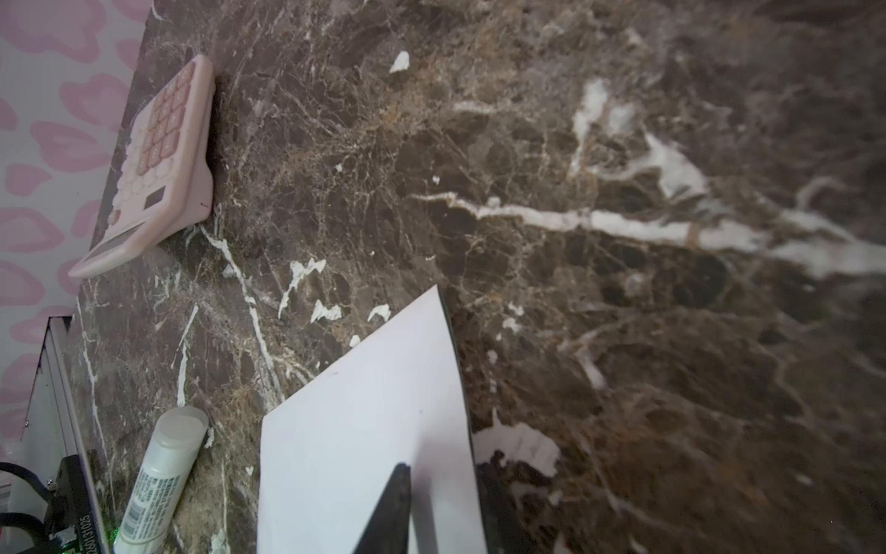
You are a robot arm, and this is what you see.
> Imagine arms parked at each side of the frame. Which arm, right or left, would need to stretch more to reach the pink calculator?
right
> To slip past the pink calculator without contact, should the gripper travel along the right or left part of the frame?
right
